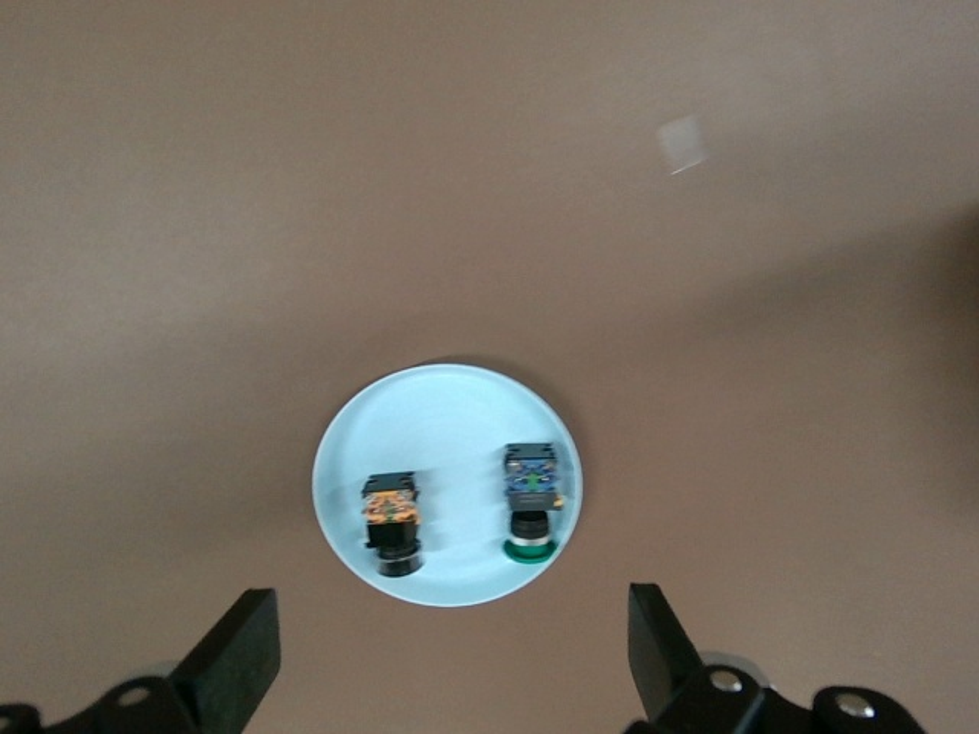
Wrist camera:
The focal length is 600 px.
Measured sideways from the fingers, the position of the light-blue plate @ (436, 421) is 3.0 centimeters to the left.
The approach-axis offset between the TCP and the light-blue plate @ (436, 421) is 25.2 centimeters.
